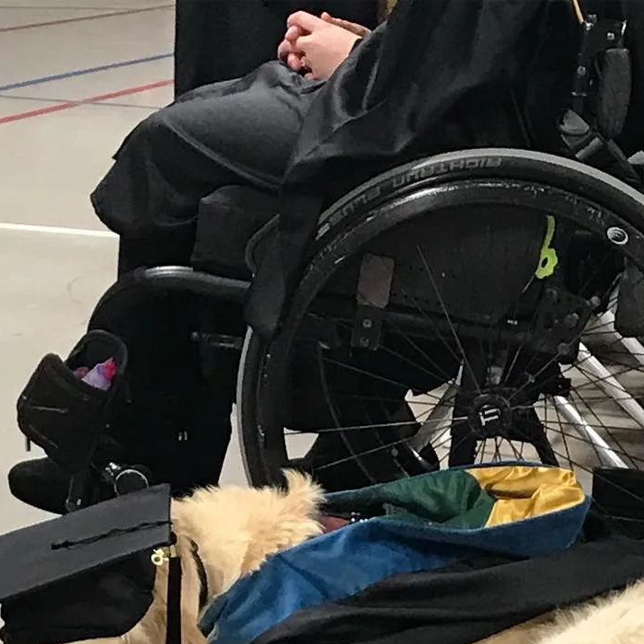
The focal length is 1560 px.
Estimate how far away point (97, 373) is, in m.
2.672
